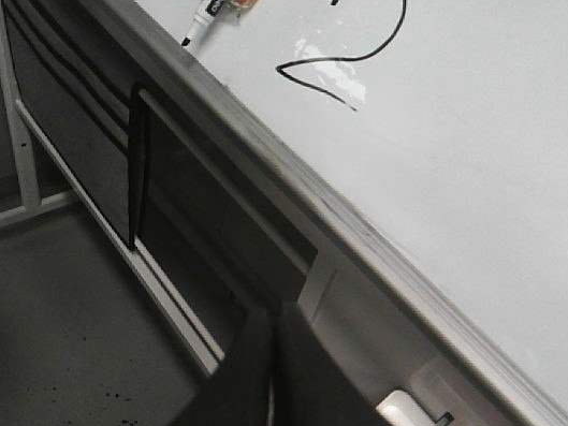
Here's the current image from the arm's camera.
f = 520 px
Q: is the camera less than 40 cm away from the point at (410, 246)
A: yes
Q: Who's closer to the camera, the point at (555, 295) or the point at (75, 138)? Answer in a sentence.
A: Pretty sure it's the point at (555, 295).
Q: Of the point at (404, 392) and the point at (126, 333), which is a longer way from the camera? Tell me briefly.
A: The point at (126, 333), by depth.
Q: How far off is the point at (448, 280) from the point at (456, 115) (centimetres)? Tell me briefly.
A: Close to 9.6 cm.
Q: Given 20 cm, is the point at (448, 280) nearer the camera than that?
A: no
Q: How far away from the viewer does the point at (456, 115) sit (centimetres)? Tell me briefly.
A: Somewhere near 30.8 cm.
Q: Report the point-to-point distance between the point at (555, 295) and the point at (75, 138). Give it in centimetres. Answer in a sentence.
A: That's roughly 70.3 cm.
